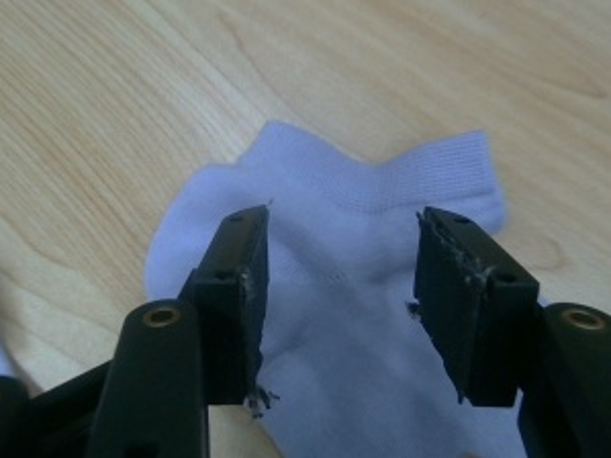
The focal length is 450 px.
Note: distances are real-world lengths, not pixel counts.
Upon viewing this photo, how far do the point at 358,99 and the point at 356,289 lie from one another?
0.229ft

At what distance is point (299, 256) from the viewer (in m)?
0.113

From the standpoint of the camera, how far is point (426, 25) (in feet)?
0.526

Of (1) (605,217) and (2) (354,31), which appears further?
(2) (354,31)

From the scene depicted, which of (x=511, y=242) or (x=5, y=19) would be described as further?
(x=5, y=19)

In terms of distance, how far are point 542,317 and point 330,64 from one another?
4.45 inches

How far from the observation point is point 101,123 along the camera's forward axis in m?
0.141

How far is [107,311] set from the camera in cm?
12.1

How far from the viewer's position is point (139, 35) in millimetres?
154

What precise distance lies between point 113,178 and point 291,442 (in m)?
0.091

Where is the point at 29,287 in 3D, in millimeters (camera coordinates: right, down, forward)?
(-77, 16, 122)

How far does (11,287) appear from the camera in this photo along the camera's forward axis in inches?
4.79

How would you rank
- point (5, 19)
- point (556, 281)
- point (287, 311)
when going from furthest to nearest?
point (5, 19) → point (556, 281) → point (287, 311)

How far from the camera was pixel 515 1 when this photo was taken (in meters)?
0.166

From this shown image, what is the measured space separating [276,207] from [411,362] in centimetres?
5.0

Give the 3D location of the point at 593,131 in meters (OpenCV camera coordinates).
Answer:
(0.095, -0.032, 0.147)

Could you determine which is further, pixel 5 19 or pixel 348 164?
pixel 5 19

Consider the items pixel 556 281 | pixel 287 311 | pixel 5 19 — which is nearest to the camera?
pixel 287 311

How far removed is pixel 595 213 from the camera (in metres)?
0.136

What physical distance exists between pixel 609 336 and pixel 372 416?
4.9cm

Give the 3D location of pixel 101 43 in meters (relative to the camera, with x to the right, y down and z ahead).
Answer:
(-0.071, -0.064, 0.152)

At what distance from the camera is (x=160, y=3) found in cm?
15.9

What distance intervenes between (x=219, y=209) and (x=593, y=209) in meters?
0.113
